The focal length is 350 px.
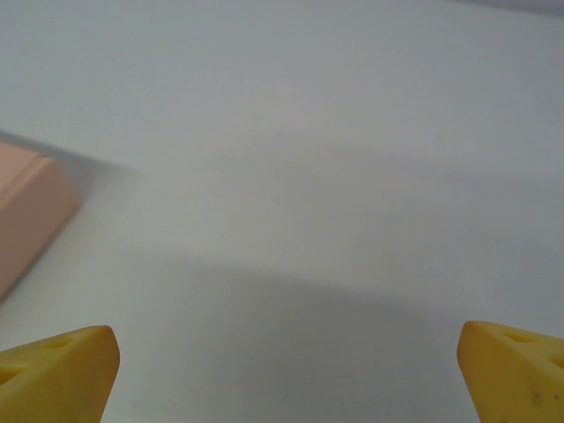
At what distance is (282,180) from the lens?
0.754ft

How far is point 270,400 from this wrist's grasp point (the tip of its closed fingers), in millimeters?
83

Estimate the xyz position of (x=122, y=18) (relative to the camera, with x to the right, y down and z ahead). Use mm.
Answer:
(-155, -186, 328)

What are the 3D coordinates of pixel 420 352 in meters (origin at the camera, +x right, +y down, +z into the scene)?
(0.070, 0.072, 0.174)

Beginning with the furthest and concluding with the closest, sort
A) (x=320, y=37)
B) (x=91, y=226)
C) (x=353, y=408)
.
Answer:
1. (x=320, y=37)
2. (x=91, y=226)
3. (x=353, y=408)

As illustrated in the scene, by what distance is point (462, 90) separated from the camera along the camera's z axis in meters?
0.296

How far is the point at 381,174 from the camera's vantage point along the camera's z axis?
238 millimetres

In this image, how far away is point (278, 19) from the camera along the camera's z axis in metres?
0.342

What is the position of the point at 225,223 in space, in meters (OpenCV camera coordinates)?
(-0.036, 0.007, 0.209)

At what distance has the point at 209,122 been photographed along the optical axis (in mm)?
256

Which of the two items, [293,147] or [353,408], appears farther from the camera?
[293,147]

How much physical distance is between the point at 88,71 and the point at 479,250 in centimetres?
32.1

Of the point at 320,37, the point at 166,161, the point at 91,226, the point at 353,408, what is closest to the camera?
the point at 353,408

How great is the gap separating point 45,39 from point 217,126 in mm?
192

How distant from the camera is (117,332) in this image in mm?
171

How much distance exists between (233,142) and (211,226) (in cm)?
7.0

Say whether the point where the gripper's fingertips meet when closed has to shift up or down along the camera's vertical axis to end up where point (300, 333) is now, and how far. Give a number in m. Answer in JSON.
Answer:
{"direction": "down", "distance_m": 0.027}

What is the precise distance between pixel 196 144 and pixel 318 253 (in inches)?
4.59

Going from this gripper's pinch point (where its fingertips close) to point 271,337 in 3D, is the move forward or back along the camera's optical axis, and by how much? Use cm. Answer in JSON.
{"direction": "forward", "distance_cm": 8.0}

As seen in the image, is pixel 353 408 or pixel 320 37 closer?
pixel 353 408

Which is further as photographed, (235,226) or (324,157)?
(324,157)

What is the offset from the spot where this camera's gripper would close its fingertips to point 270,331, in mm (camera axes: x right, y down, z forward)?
(-8, 26, 81)

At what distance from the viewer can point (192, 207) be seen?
214mm

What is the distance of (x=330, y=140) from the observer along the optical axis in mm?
252

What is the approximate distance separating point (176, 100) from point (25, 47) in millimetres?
152

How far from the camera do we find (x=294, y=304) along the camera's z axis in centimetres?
18.4

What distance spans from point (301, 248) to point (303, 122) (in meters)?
0.107
